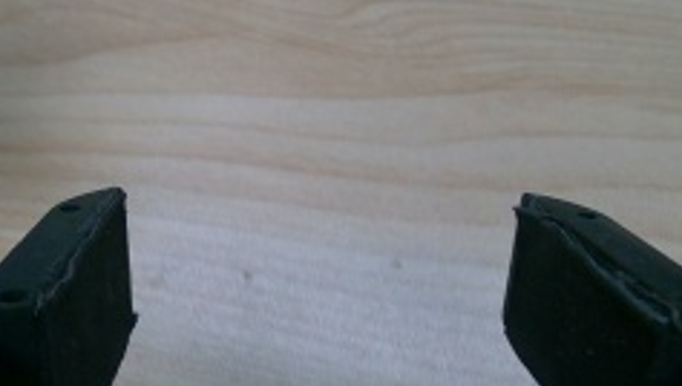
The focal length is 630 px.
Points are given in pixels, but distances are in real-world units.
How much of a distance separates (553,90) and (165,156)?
4.14 inches

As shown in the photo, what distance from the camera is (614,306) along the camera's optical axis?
0.256 feet

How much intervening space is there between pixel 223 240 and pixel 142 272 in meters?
0.020

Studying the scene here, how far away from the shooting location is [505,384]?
0.130 metres

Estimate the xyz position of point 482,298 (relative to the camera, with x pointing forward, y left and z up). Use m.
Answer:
(0.140, -0.030, -0.023)

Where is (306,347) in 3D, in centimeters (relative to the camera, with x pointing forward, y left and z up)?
(13.0, 0.7, -3.2)

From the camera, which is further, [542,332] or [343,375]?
[343,375]

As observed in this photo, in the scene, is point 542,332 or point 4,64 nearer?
point 542,332

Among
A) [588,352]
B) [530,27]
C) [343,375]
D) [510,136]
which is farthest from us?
[530,27]

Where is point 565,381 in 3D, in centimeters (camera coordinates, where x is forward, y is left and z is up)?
(8.8, -3.0, -2.6)

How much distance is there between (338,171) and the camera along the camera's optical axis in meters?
0.156

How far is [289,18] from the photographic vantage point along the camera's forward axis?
0.186 m

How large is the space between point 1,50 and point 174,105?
0.186ft

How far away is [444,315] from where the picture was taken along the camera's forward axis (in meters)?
0.137

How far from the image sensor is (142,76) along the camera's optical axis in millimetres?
169

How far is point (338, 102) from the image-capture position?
169mm

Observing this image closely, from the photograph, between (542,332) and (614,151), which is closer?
(542,332)

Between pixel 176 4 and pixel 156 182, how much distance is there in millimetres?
66

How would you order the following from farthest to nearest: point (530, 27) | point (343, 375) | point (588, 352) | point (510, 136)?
point (530, 27) → point (510, 136) → point (343, 375) → point (588, 352)

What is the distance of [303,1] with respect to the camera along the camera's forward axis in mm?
191

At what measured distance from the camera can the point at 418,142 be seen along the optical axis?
6.43 inches
